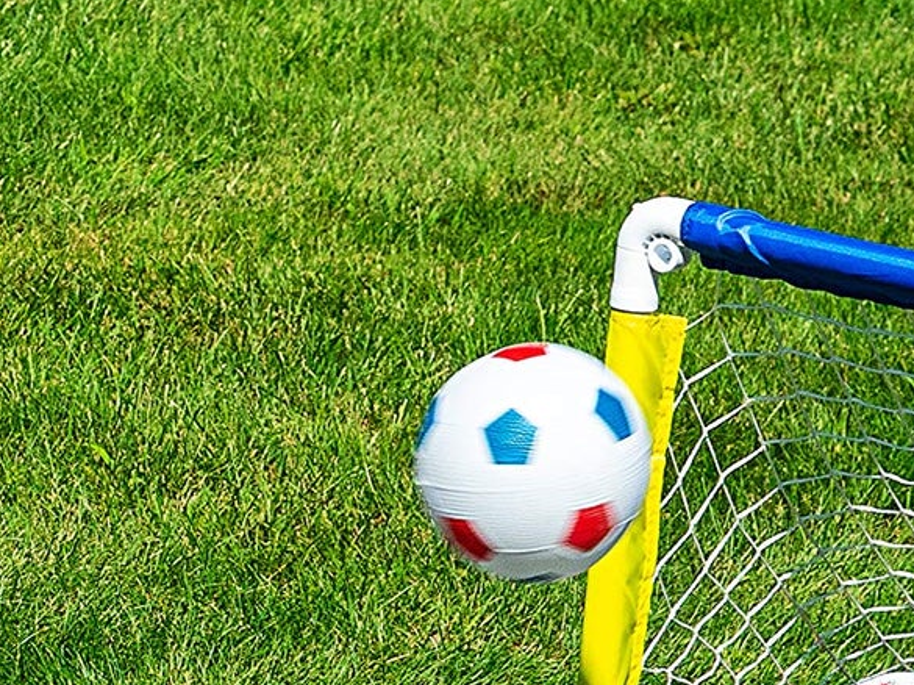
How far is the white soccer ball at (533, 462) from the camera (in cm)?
387.3
